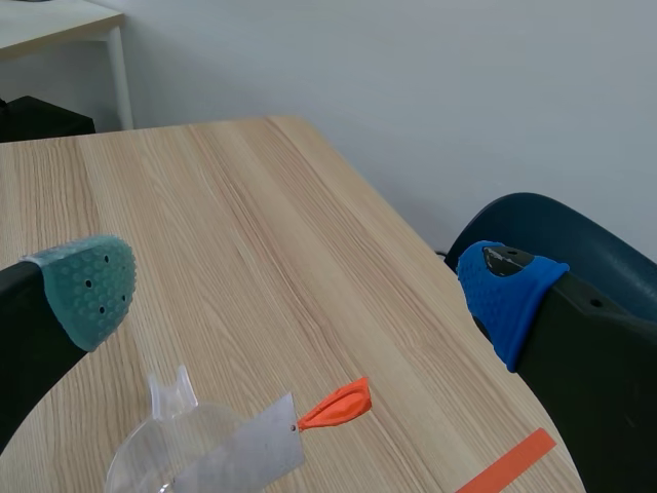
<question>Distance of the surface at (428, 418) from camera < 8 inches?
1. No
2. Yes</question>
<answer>1.</answer>
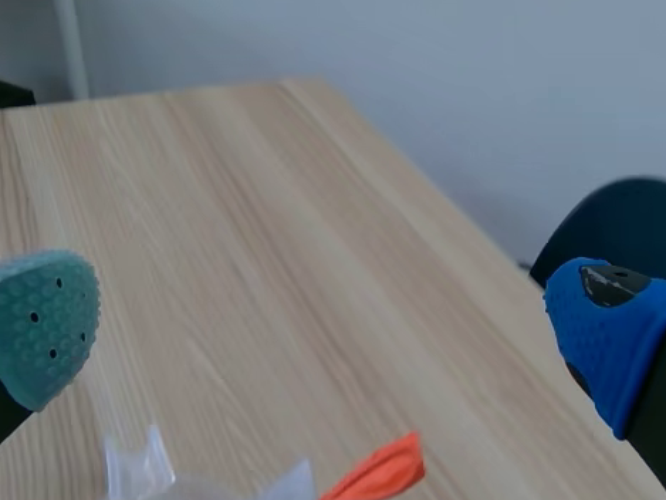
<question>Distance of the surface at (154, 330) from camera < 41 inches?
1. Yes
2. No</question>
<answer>1.</answer>
